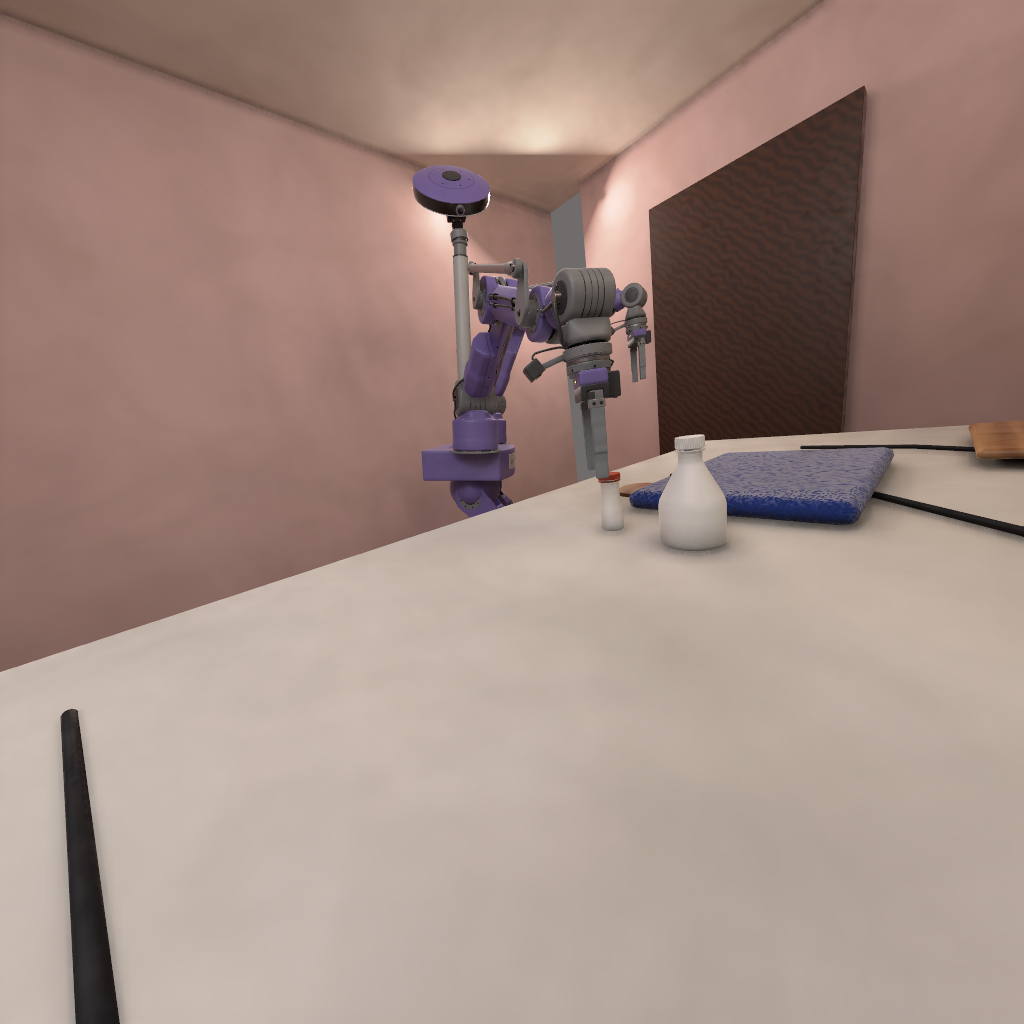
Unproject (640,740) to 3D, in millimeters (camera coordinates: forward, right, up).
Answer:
(209, 74, -132)

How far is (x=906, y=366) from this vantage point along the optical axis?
1.521 metres

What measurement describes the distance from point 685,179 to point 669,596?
2538 mm

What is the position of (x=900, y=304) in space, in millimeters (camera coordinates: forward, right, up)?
(1490, 1596, 852)

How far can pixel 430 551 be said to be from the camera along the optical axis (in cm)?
60.8

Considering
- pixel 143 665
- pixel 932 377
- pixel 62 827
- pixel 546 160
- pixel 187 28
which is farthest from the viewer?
pixel 546 160

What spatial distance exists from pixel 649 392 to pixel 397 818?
2555 mm

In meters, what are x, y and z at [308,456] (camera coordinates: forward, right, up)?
(1.772, -0.994, 0.271)

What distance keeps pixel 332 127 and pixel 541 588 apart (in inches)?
95.31

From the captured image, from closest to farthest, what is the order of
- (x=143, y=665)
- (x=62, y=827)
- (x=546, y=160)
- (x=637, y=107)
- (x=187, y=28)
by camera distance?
(x=62, y=827) → (x=143, y=665) → (x=187, y=28) → (x=637, y=107) → (x=546, y=160)

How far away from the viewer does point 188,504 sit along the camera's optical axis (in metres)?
1.500

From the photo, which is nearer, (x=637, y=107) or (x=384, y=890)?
(x=384, y=890)

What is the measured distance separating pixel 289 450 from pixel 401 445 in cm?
56.0

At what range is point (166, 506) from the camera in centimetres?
145.7

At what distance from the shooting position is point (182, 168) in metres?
1.405

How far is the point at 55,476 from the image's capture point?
4.155 ft

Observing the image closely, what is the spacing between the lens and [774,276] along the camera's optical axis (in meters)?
1.698

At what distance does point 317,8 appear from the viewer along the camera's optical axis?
122.4cm

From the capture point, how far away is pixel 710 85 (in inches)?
68.98

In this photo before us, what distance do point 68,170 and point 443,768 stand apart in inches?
87.00

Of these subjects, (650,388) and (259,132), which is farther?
(650,388)

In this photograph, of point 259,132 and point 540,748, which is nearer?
point 540,748

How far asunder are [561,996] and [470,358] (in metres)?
1.052
